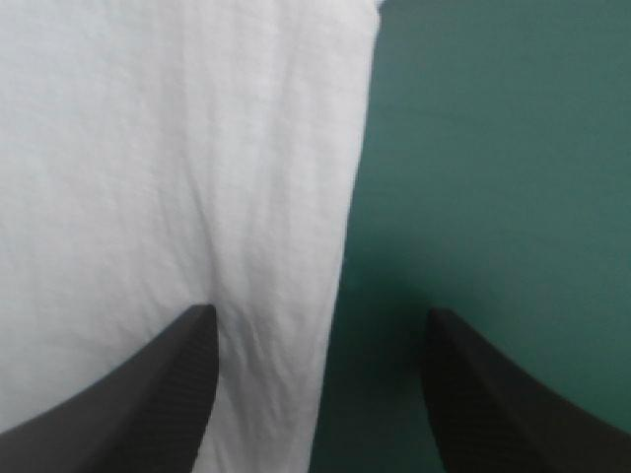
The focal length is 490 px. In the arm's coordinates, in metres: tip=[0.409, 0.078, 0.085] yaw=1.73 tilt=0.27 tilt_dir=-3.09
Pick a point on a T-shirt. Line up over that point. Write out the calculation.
T-shirt: pixel (177, 177)
Going straight down, the gripper lands at: (319, 336)
Offset right in the picture ≈ -0.035 m
Offset up in the picture ≈ 0.040 m
Picture right, in the arm's axes = (cos(yaw), sin(yaw)) = (cos(1.73), sin(1.73)) = (-0.159, 0.987)
Picture up, in the arm's axes = (-sin(yaw), cos(yaw)) = (-0.987, -0.159)
Move = offset right · picture right + offset up · picture up = -0.035 · (-0.159, 0.987) + 0.040 · (-0.987, -0.159) = (-0.034, -0.041) m
New position = tip + move = (0.409, 0.078) + (-0.034, -0.041) = (0.375, 0.037) m
Distance to move = √((-0.034)² + (-0.041)²) = 0.053 m
Lined up before the move (within 0.02 m)? 0.053 ≥ 0.02, so no
